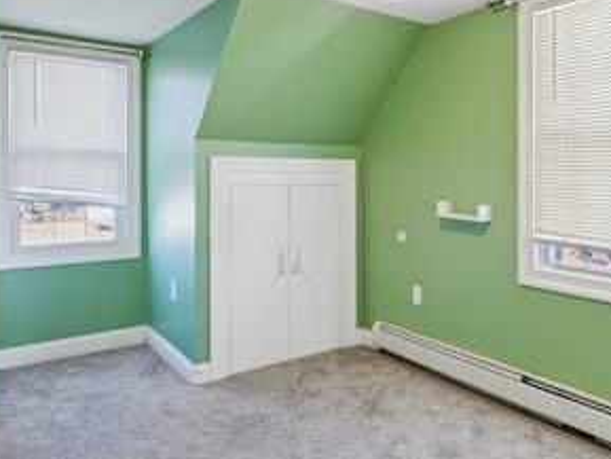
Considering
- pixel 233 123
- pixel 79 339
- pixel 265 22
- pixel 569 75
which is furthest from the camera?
pixel 79 339

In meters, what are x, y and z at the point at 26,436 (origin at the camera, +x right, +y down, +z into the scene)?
(-1.40, 1.05, 3.19)

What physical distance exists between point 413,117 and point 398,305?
1.41 m

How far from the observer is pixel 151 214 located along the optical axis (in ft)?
14.8

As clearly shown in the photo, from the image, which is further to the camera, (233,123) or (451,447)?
(233,123)

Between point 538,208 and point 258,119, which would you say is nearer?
point 538,208

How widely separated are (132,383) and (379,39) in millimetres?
2798

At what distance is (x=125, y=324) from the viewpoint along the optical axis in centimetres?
465

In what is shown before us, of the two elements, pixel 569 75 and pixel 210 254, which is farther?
pixel 210 254

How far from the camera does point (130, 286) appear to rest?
464 centimetres

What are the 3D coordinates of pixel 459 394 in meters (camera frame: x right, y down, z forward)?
(0.98, 1.01, 3.38)

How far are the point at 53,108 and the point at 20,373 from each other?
1.86 metres

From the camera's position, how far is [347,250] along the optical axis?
172 inches

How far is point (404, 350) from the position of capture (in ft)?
12.9

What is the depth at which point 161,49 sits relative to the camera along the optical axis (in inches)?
164

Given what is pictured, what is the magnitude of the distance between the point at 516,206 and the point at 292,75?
1.68m

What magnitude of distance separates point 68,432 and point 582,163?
121 inches

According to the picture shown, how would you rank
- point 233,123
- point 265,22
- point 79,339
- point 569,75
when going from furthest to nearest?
point 79,339
point 233,123
point 265,22
point 569,75

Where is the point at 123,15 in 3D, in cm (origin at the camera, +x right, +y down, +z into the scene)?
(-116, -142, 370)

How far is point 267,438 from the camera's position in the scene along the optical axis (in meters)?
3.00

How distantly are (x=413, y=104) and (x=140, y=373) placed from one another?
105 inches

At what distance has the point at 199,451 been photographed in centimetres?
292

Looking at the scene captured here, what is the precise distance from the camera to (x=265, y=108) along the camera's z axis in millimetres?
3738
